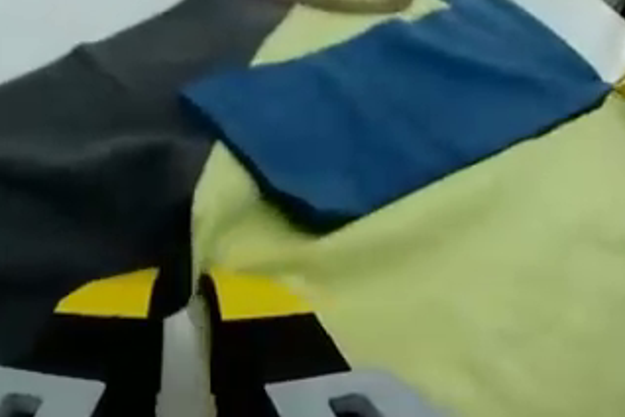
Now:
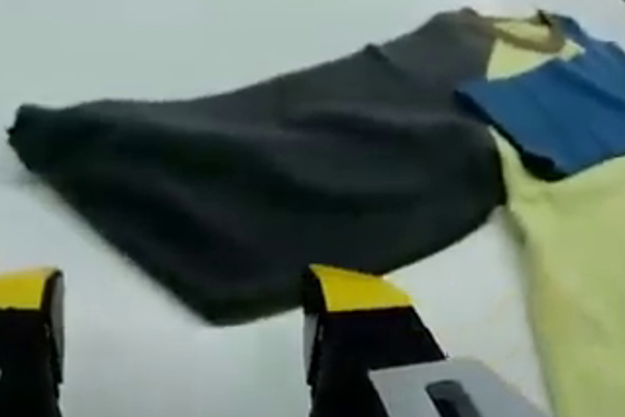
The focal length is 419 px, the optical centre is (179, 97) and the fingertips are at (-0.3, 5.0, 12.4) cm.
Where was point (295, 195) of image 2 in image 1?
out of view
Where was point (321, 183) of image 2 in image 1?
out of view
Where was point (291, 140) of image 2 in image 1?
out of view
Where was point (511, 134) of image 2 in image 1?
[251, 159]
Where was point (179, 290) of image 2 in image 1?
out of view
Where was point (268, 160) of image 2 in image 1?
out of view
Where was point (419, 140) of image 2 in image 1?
[90, 186]
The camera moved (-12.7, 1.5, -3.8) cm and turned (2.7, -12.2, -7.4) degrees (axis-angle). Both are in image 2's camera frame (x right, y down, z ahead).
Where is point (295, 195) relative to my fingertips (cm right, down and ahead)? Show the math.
In image 1: out of view, so can't triangulate
Depth ~ 16.4 cm
Right of the camera ~ 4.8 cm
Down from the camera ~ 4.0 cm
From the fingertips = (right, down, depth) - fingertips = (4.8, 4.0, 16.4) - (-0.3, 5.0, 12.4) = (5.1, -1.0, 4.0) cm
Would the fingertips close on that exact spot? no
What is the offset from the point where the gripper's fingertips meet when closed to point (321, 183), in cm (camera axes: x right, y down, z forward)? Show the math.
In image 1: out of view, so can't triangulate
Depth ~ 16.7 cm
Right of the camera ~ 6.0 cm
Down from the camera ~ 3.7 cm
From the fingertips = (right, down, depth) - fingertips = (6.0, 3.7, 16.7) - (-0.3, 5.0, 12.4) = (6.3, -1.3, 4.3) cm
Would the fingertips close on that exact spot? no
